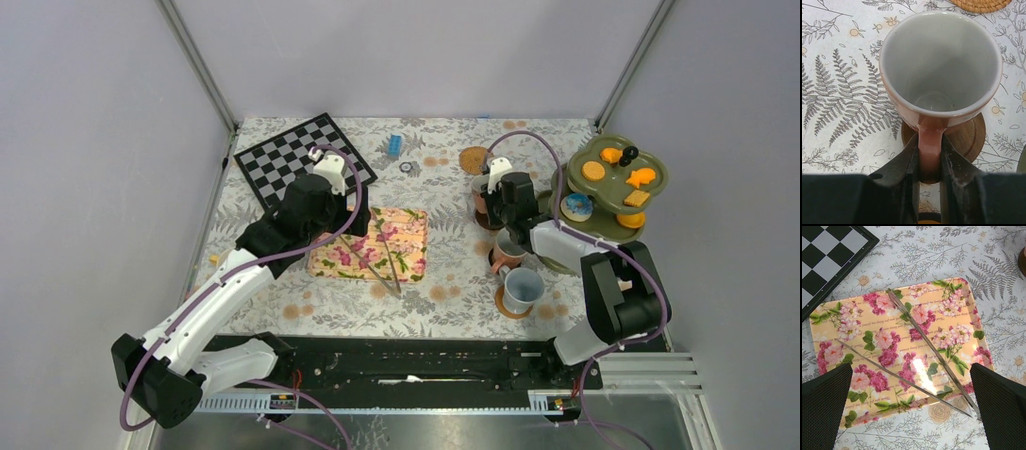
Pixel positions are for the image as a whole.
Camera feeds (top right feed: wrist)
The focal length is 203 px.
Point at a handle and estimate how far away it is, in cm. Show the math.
Pixel: (931, 149)
Endpoints: (925, 183), (931, 129)
Span in pixels = sqrt((931 - 925)**2 + (183 - 129)**2) = 54 px
Real span ~ 3.3 cm
Distance = focal length * real span / span in pixels = 203 * 3.3 / 54 = 12.4 cm
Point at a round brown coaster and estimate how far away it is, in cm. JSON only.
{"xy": [967, 137], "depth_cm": 21.6}
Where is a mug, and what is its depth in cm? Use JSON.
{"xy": [940, 60], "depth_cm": 13.6}
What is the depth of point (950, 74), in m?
0.143
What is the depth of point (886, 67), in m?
0.106
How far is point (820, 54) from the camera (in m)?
0.211
